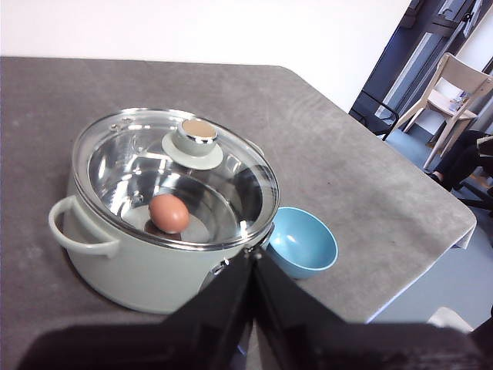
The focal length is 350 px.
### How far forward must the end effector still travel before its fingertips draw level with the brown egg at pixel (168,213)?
11.0 in

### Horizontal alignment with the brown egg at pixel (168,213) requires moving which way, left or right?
Left

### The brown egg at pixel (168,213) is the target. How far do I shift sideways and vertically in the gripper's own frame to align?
4.1 in to the left; 4.4 in down

